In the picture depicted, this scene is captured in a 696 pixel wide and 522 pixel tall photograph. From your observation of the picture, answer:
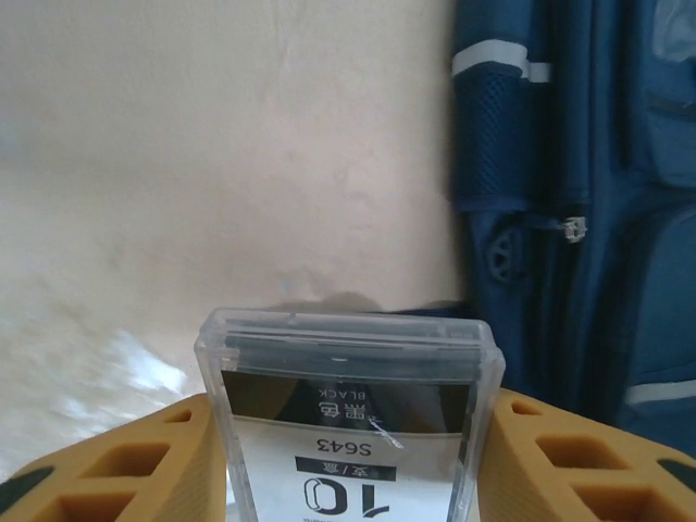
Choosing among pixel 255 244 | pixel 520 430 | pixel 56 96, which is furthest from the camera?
pixel 255 244

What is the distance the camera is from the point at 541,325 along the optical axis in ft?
0.78

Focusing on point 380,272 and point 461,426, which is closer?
point 461,426

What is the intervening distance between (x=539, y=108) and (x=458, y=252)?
0.09 metres

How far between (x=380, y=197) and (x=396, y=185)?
12 millimetres

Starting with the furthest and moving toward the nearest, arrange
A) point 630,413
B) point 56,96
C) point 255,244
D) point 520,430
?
point 630,413 → point 255,244 → point 56,96 → point 520,430

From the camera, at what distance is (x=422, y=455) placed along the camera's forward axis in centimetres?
8.4

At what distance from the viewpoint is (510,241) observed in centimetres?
22.2

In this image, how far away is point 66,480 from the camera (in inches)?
2.44

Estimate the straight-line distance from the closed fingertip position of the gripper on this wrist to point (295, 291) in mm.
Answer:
116

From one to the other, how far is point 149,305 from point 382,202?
0.12 meters

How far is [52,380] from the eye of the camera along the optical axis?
161 mm

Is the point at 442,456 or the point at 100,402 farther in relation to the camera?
the point at 100,402

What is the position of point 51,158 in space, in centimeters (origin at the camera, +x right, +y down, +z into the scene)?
(-10.6, -3.6, 15.3)

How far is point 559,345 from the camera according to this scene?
23.7 cm

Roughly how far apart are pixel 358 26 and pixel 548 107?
10.7cm

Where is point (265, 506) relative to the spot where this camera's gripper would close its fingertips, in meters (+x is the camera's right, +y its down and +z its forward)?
(-0.019, 0.024, 0.006)

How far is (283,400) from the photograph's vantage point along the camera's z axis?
80 millimetres

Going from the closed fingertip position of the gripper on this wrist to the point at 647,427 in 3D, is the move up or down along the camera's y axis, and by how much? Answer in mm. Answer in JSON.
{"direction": "down", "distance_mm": 69}

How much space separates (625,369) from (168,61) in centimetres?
25.9

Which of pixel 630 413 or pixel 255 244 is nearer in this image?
pixel 255 244

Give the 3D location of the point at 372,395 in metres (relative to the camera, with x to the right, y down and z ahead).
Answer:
(0.005, 0.025, 0.078)

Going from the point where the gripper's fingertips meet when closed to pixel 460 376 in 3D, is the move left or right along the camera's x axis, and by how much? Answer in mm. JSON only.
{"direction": "right", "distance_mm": 20}

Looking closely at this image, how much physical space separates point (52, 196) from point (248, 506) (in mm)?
129

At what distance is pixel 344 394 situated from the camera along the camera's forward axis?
78mm

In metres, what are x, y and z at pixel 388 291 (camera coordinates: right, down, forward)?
(0.025, 0.018, 0.233)

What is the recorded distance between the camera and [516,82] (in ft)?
0.68
